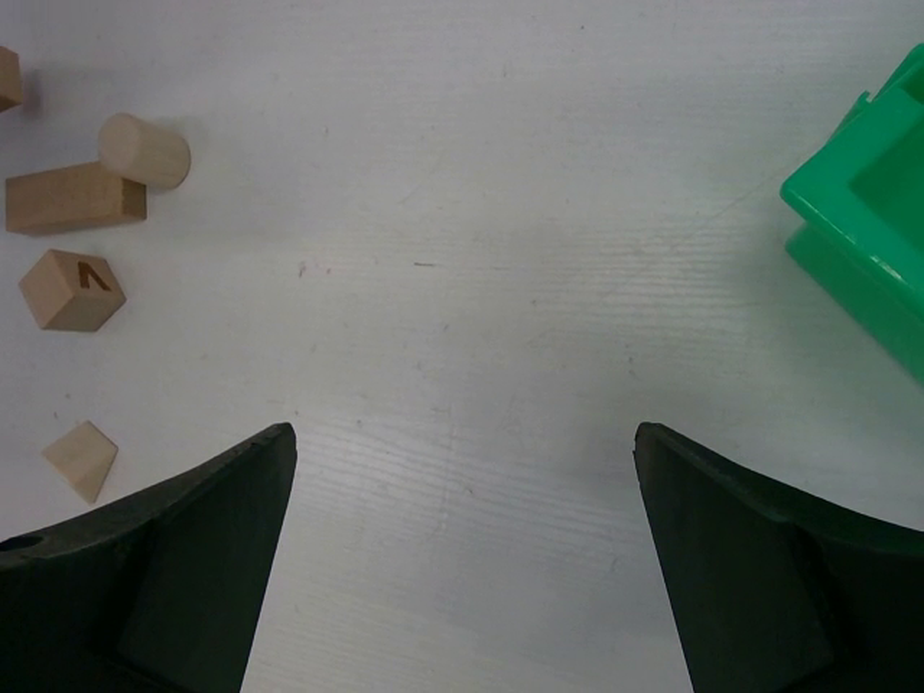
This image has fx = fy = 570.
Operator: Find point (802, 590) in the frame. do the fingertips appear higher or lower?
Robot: Higher
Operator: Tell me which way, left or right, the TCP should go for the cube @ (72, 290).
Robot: Left
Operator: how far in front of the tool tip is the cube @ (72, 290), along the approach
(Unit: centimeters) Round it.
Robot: ~12 cm
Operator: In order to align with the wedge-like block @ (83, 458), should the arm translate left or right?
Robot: Left
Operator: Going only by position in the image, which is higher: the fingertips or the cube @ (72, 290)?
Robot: The cube @ (72, 290)
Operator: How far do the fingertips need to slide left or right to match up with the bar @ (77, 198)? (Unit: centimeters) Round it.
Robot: 21 cm to the left
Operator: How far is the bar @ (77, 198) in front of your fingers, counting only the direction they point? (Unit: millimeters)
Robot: ~175 mm
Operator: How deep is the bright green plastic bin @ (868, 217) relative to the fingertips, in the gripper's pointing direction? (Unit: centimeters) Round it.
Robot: ~2 cm
